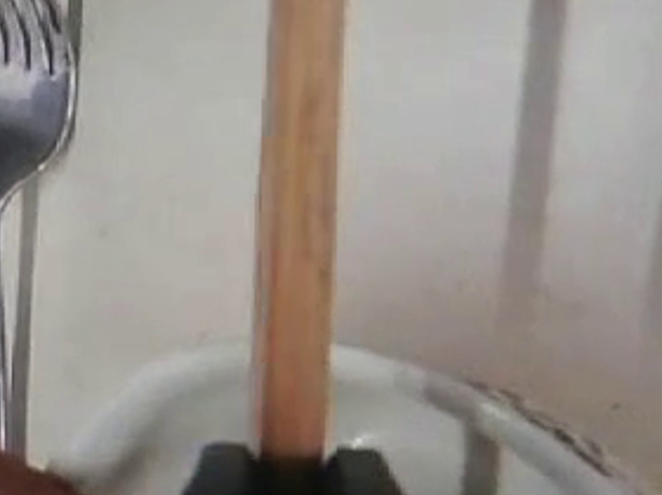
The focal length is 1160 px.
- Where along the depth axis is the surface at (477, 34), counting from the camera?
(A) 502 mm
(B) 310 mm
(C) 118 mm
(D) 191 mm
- (D) 191 mm
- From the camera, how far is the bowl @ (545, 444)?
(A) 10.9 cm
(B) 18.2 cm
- (B) 18.2 cm
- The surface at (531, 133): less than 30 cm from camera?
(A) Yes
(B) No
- (A) Yes
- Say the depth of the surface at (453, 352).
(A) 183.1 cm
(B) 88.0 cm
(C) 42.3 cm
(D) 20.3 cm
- (D) 20.3 cm
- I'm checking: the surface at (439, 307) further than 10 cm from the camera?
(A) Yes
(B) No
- (A) Yes
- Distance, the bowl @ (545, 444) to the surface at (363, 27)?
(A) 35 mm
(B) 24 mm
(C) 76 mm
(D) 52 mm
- (C) 76 mm
